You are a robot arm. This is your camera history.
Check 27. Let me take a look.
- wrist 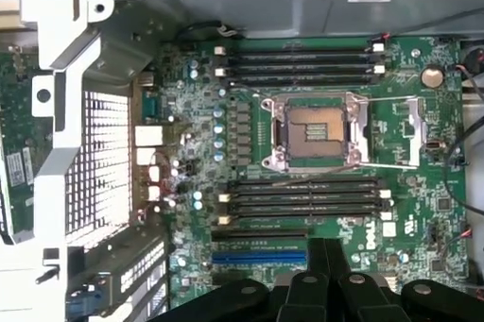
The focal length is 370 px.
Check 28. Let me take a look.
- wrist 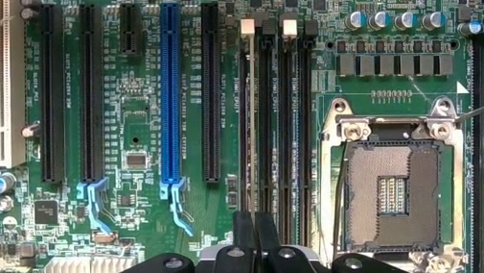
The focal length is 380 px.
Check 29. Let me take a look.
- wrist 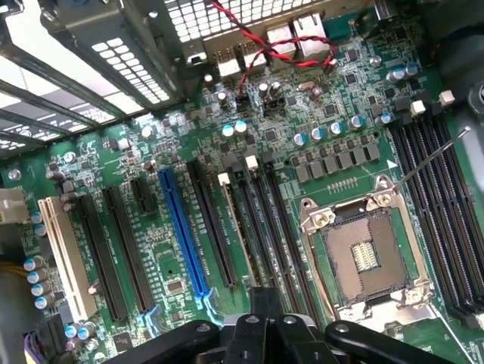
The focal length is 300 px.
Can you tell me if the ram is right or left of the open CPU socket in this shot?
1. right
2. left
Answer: 2
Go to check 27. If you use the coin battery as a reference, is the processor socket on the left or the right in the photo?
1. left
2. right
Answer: 1
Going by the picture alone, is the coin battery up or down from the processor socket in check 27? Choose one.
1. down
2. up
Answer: 2
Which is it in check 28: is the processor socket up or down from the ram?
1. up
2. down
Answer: 2
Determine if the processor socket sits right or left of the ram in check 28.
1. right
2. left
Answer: 1
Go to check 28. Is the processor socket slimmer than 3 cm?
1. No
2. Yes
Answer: 1
